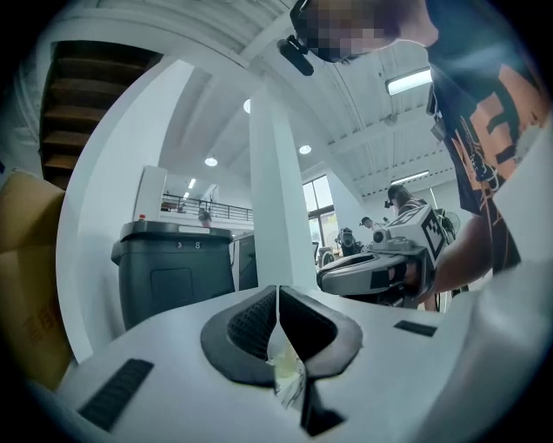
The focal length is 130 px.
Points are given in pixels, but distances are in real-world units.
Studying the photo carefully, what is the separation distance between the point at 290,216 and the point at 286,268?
0.23m

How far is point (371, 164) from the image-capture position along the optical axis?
9.141 feet

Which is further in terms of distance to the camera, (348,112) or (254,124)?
(348,112)

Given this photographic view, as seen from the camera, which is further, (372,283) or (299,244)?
(299,244)

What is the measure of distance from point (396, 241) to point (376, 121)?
270.6 cm

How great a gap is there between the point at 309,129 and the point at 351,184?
8.848ft

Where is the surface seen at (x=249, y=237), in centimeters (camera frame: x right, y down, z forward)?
(-20.5, 12.1, 99.8)

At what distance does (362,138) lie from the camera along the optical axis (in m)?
1.80

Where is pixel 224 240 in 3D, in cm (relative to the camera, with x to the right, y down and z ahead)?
(-27.0, 10.1, 65.5)

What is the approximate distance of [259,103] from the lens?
872 millimetres

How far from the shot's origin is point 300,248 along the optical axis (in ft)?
1.95

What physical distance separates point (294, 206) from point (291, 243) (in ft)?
0.60

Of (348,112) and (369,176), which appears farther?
(369,176)

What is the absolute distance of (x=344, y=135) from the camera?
1.94m

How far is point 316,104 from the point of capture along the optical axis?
54.67 inches

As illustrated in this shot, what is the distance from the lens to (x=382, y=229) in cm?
16.7

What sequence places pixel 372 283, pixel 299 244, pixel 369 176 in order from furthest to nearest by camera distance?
1. pixel 369 176
2. pixel 299 244
3. pixel 372 283

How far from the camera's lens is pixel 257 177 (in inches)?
29.64

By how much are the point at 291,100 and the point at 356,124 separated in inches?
48.68

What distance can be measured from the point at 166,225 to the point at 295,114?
5.943 ft

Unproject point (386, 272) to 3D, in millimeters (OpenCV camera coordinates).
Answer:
(113, 53, 107)

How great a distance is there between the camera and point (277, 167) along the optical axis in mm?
636

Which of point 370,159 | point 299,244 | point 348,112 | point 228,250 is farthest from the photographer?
point 370,159
